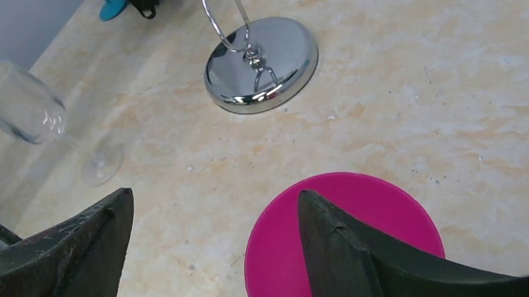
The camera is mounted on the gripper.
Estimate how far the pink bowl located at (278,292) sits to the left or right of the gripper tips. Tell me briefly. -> Maybe 27 mm to the right.
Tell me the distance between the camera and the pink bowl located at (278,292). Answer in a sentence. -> The pink bowl located at (278,292) sits about 165 mm away.
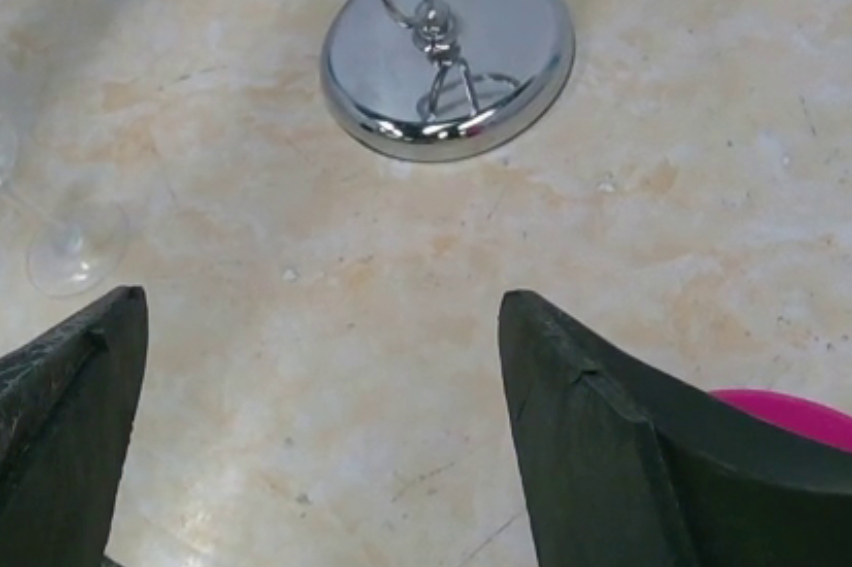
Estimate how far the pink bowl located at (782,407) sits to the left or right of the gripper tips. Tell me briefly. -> Maybe 104 mm to the right.
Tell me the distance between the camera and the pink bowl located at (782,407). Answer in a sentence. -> The pink bowl located at (782,407) sits about 183 mm away.
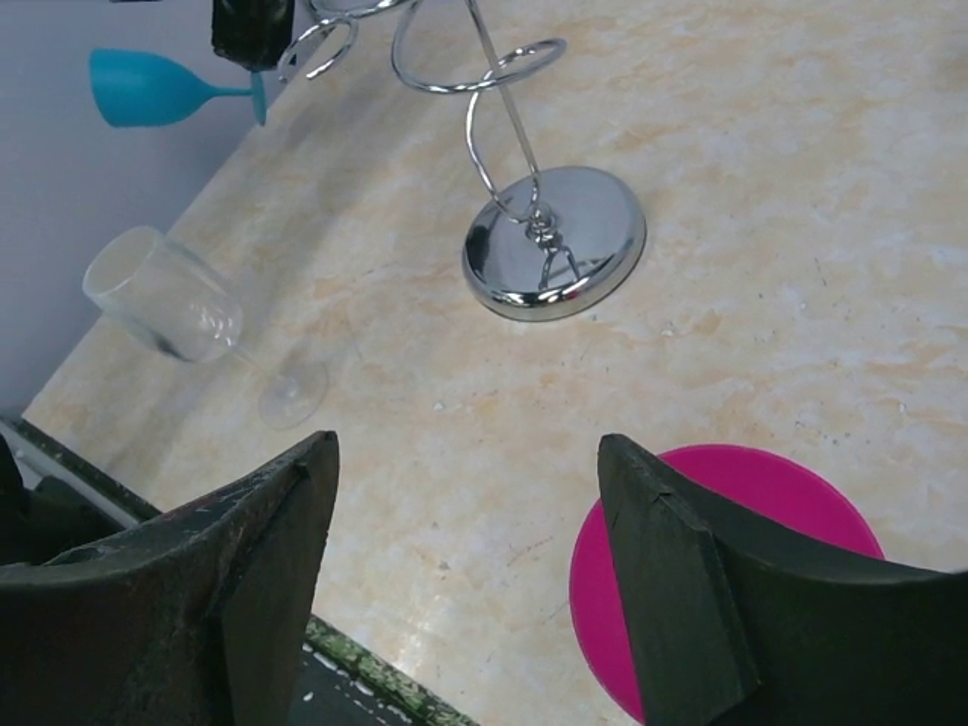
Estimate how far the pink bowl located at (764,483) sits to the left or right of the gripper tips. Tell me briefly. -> Maybe 85 mm to the right.
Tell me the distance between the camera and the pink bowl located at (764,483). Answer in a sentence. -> The pink bowl located at (764,483) sits about 172 mm away.
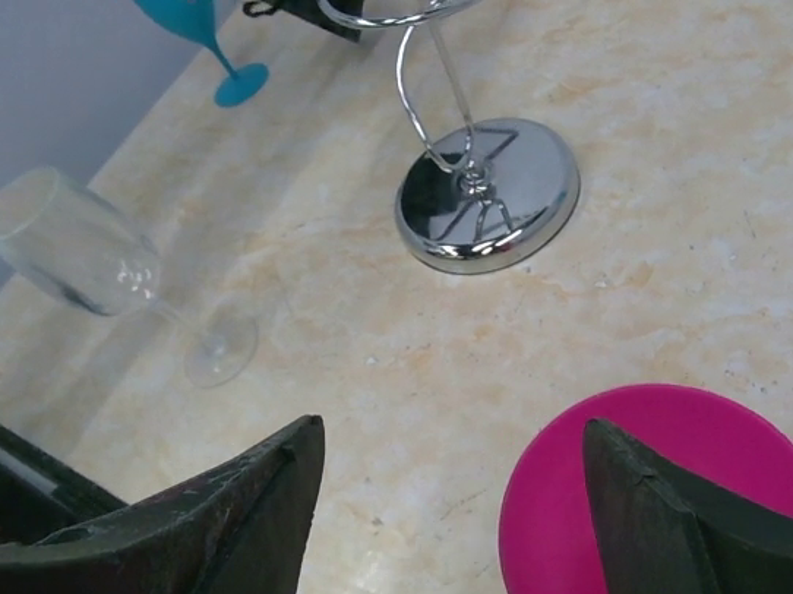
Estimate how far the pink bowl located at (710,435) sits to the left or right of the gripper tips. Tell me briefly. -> Maybe 70 mm to the right.
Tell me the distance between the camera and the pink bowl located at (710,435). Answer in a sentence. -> The pink bowl located at (710,435) sits about 157 mm away.
